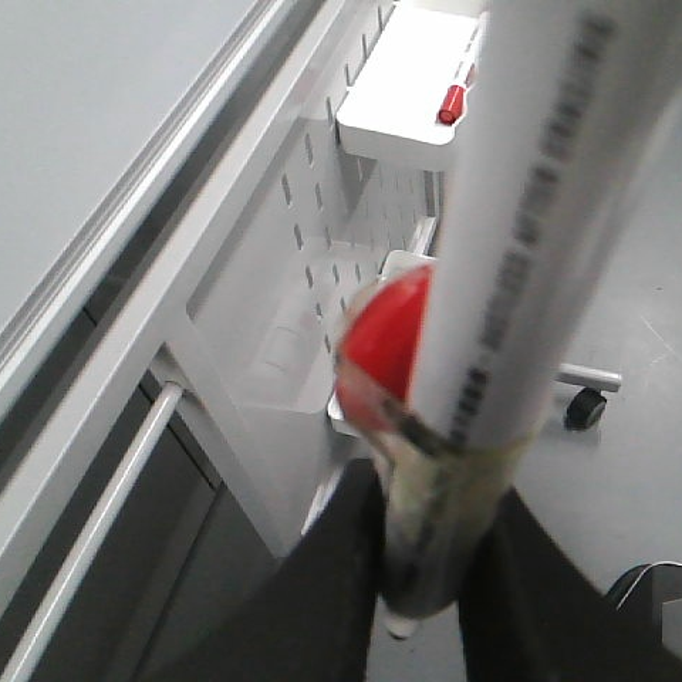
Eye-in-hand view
The horizontal and vertical correction to target the marker at pixel 451,110 is 2.5 cm right and 3.0 cm up.
The approach-axis offset between the TCP and the marker at pixel 451,110 is 44.4 cm.
